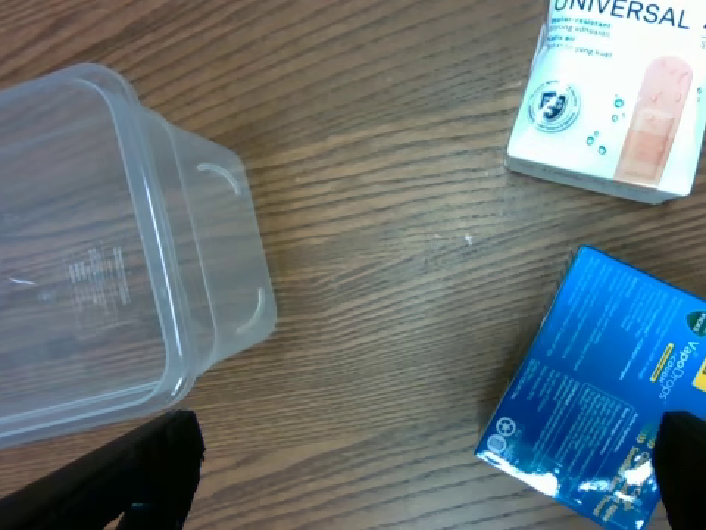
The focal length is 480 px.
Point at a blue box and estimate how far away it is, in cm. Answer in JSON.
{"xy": [639, 351], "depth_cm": 20.9}
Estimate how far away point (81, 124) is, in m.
0.210
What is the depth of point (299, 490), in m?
0.270
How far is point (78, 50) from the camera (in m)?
0.290
